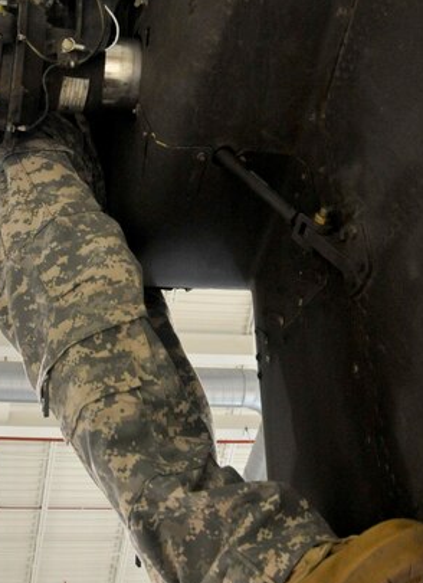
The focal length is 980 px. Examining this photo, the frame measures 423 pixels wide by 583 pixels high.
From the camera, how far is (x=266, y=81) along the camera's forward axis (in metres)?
2.05

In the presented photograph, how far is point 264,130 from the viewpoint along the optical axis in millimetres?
2103

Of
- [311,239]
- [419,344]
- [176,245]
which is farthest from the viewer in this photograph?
[176,245]

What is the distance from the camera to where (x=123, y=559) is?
10.4 metres

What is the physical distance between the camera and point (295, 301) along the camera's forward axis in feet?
7.04

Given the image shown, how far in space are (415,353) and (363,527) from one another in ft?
1.19

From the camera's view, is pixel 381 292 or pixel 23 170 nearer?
pixel 381 292

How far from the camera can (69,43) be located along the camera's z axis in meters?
2.15

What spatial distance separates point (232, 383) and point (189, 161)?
6276mm

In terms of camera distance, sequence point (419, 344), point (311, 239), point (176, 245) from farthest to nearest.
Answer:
point (176, 245)
point (311, 239)
point (419, 344)

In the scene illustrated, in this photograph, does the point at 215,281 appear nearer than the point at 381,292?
No

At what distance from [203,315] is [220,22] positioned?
769 centimetres

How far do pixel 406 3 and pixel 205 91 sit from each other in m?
0.50

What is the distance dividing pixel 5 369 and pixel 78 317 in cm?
629

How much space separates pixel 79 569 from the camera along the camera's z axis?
33.9 ft

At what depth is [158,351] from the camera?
1.91 m

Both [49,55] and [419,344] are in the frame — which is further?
[49,55]

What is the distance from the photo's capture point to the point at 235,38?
79.1 inches

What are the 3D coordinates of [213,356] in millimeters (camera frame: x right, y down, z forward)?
(18, 607, 9421)

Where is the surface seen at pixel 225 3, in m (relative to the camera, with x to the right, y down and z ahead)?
(0.03, -0.60, 1.99)

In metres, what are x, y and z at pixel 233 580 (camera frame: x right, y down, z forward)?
(0.03, 0.44, 1.56)

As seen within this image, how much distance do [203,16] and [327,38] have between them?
265mm

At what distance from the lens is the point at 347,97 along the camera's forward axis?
6.35 feet
